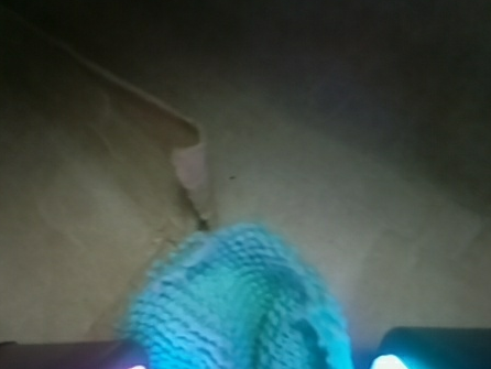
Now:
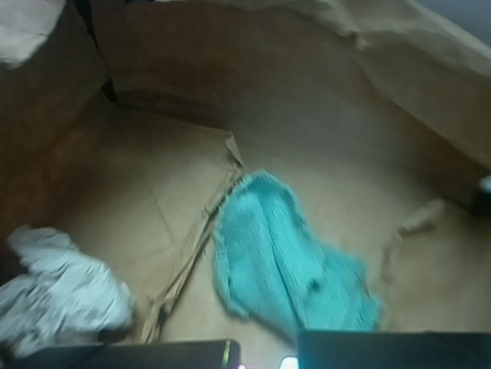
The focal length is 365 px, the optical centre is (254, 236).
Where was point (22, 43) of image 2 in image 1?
out of view
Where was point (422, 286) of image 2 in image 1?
out of view
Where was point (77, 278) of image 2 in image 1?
out of view
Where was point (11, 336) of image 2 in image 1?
out of view
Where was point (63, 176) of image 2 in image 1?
out of view
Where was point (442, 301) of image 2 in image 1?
out of view
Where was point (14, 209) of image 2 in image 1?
out of view
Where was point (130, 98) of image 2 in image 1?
out of view
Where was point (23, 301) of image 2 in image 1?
out of view
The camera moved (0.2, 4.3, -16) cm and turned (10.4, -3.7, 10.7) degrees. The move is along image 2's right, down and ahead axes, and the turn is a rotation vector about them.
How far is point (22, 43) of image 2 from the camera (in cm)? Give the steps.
Same point in image 1: out of view, so can't triangulate
Depth ≈ 11.0 cm
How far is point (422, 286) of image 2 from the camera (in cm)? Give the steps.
Same point in image 1: out of view, so can't triangulate
Depth ≈ 19.3 cm
